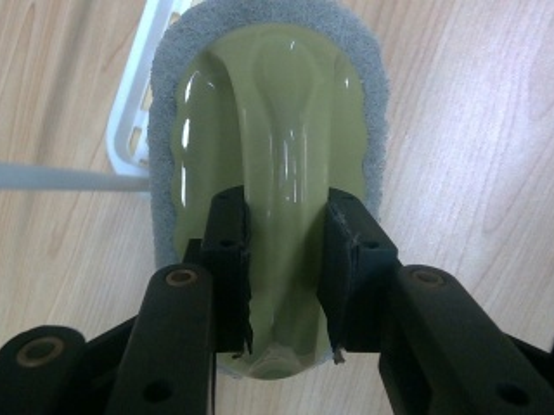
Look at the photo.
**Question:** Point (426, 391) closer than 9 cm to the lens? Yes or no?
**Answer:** Yes

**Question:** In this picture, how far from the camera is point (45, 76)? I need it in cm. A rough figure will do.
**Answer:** About 21 cm

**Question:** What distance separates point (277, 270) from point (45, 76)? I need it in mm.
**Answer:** About 206 mm

